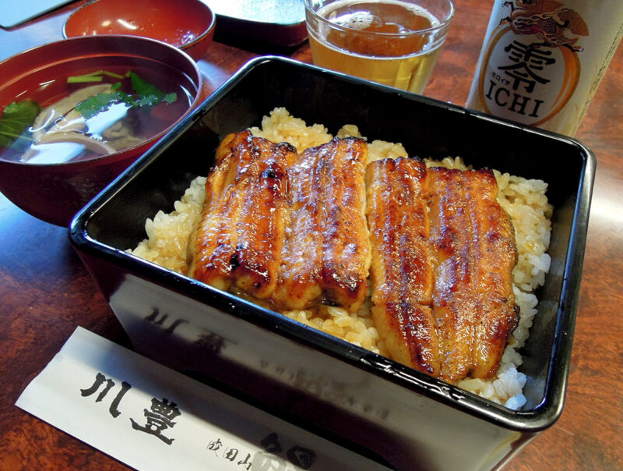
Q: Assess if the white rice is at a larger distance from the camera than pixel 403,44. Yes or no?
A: no
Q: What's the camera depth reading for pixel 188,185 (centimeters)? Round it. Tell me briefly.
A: I'd say 31 cm.
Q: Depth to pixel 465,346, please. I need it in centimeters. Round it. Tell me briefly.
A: Roughly 25 cm from the viewpoint.
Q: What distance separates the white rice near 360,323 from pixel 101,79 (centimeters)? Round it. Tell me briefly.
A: approx 19 cm
